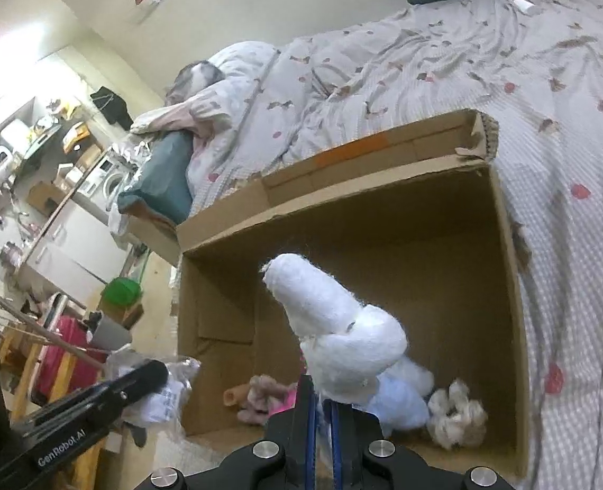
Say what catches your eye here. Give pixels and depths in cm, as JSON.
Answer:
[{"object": "white plush toy", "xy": [341, 329], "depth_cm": 9.2}]

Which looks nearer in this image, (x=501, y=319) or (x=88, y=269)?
(x=501, y=319)

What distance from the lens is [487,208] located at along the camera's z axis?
21.1 cm

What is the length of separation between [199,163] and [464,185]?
620 mm

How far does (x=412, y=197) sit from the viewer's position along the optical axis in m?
0.212

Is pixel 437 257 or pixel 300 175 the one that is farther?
pixel 300 175

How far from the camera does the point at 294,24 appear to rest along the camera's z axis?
4.397ft

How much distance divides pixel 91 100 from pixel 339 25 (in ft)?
8.438

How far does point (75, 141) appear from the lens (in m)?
2.454

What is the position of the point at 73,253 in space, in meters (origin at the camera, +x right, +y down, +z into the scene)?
(-1.856, -0.020, 2.191)

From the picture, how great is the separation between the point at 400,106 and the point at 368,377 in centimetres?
60.0

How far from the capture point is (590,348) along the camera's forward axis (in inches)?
6.76

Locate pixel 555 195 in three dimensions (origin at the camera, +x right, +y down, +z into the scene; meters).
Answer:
(0.256, -0.065, 0.257)

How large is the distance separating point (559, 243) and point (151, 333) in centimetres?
186.1

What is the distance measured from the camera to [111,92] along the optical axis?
107.07 inches

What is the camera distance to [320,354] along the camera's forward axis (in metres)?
0.094

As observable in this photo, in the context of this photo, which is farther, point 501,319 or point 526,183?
point 526,183

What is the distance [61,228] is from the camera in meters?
2.145
